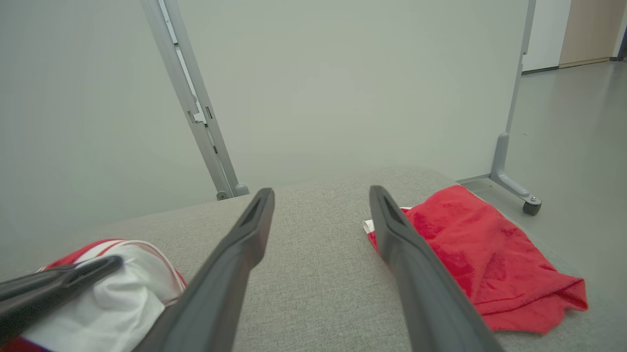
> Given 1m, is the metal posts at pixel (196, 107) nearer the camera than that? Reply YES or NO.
YES.
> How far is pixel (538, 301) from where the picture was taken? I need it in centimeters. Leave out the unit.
19.8
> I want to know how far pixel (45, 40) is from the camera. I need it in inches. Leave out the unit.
21.6
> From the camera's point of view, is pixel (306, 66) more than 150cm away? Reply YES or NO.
NO.
